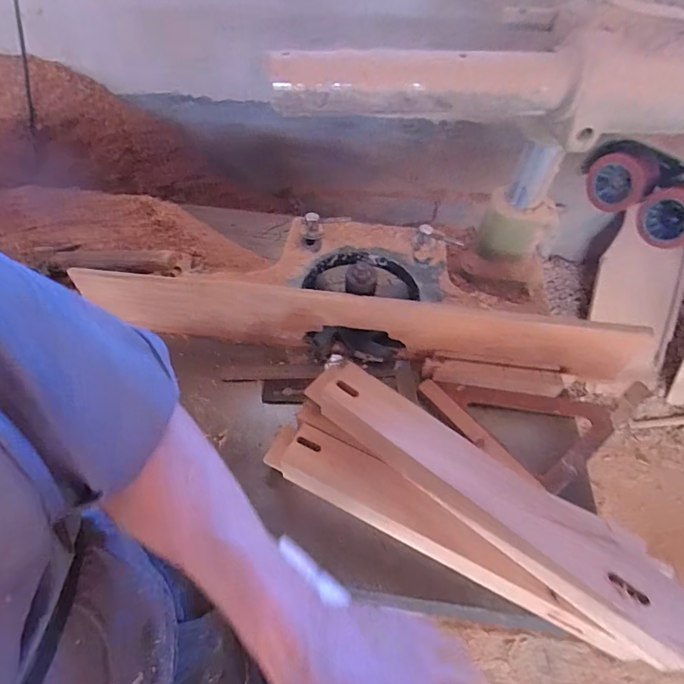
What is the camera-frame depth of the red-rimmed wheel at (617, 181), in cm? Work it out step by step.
Edges: (585, 176), (659, 176)
Actual span across the line of sight ~ 16.2 cm
Span in the image = 659 - 585 = 74 px
Focal length ~ 420 px
Distance from the camera = focal length * actual span / span in the image = 420 * 16.2 / 74 = 91.9 cm
